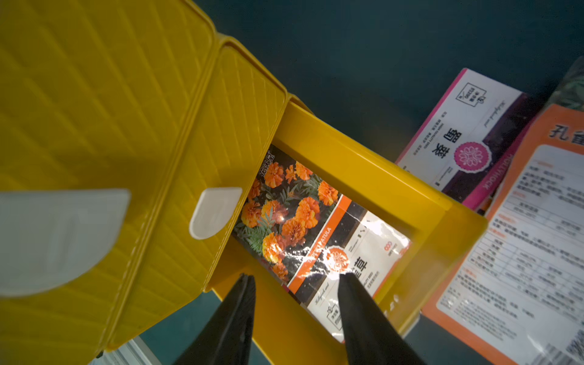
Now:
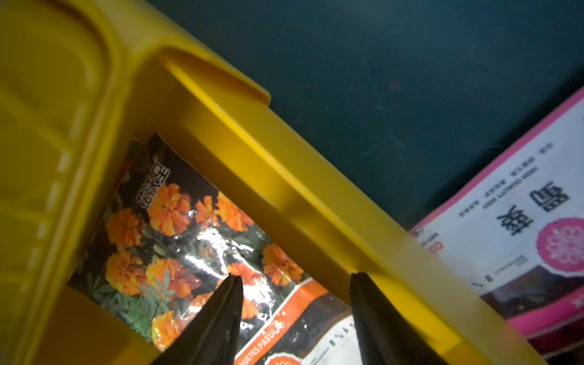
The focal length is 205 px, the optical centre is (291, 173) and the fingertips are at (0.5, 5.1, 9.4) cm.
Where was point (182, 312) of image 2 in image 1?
[278, 232]
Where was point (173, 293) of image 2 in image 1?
[273, 221]
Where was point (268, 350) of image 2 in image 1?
[324, 246]
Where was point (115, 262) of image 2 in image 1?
[247, 207]
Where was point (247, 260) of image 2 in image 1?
[311, 194]
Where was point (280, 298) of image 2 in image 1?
[328, 213]
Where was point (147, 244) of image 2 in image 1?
[262, 194]
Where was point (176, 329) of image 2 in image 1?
[276, 242]
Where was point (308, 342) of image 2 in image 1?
[346, 237]
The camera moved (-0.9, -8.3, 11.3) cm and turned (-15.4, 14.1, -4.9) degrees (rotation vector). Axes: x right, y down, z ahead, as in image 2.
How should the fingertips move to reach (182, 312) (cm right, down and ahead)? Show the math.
Same point in image 1: (278, 232)
Lens distortion: small
Corrected for the turn = (278, 232) rotated by (15.4, -14.1, 4.9) degrees = (224, 173)
Parallax in y = 173 − 312 = -139 px
Pixels from centre = 173 − 173 = 0 px
Depth = (focal length × move down − pixels from centre × move ahead) / parallax = (205 × (-8.3) − 0 × 11.3) / (-139) = (-1701.5 − 0) / (-139) = -1701.5 / (-139) = 12.2 cm
Right of the camera ≈ -6.6 cm
Down from the camera ≈ 7.8 cm
Offset = (right, down, depth) − fingertips = (-6.6, 7.8, 12.2) − (0.5, 5.1, 9.4) = (-7.1, 2.7, 2.8) cm
Is that point where the fingertips would close? no
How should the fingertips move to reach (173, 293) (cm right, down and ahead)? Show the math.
Same point in image 1: (273, 221)
Lens distortion: small
Corrected for the turn = (273, 221) rotated by (15.4, -14.1, 4.9) degrees = (219, 162)
Parallax in y = 162 − 293 = -131 px
Pixels from centre = 162 − 173 = -11 px
Depth = (focal length × move down − pixels from centre × move ahead) / parallax = (205 × (-8.3) − (-11) × 11.3) / (-131) = (-1701.5 − (-124.3)) / (-131) = -1577.2 / (-131) = 12.0 cm
Right of the camera ≈ -6.9 cm
Down from the camera ≈ 6.5 cm
Offset = (right, down, depth) − fingertips = (-6.9, 6.5, 12.0) − (0.5, 5.1, 9.4) = (-7.4, 1.4, 2.6) cm
Is that point where the fingertips would close? no
